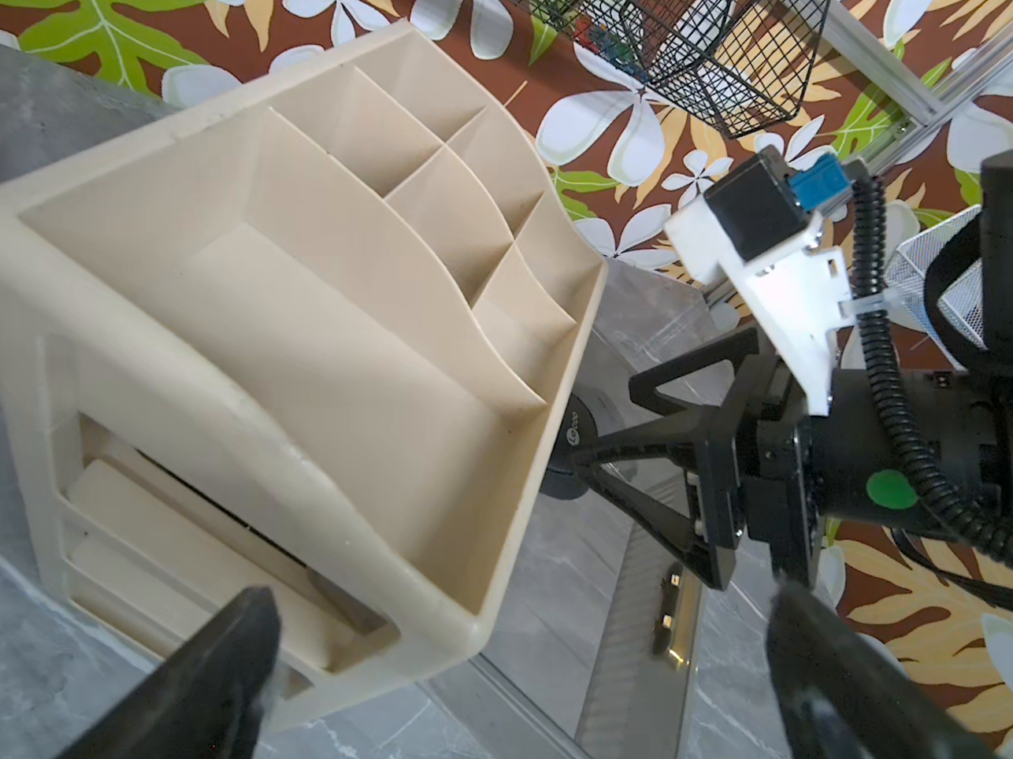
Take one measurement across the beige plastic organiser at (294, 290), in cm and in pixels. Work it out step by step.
Physical size ≈ 17.2 cm
Edges: (196, 107), (426, 675)
Size in the image = √((426 - 196)² + (675 - 107)²) = 613 px
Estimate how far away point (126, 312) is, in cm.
11.8
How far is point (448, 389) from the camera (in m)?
0.22
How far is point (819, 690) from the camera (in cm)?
8.0
